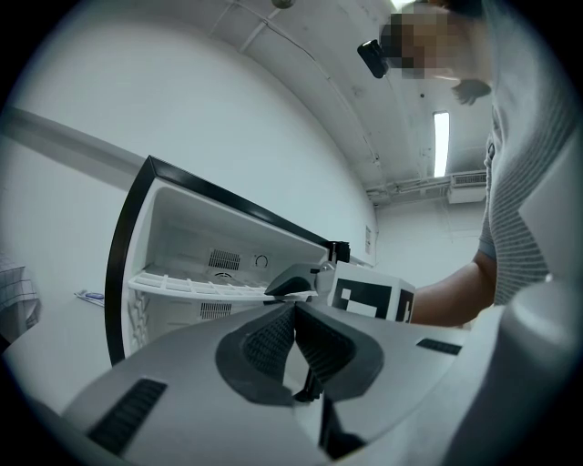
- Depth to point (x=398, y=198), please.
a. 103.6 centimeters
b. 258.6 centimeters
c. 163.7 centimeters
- b
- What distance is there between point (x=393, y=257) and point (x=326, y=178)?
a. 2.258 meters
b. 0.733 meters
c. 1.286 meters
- a
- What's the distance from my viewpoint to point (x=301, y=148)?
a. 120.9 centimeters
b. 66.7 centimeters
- a
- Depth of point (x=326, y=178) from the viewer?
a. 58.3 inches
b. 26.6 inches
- a
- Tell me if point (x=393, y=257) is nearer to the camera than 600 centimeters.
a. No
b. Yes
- b
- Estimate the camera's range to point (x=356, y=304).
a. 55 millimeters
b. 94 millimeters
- b
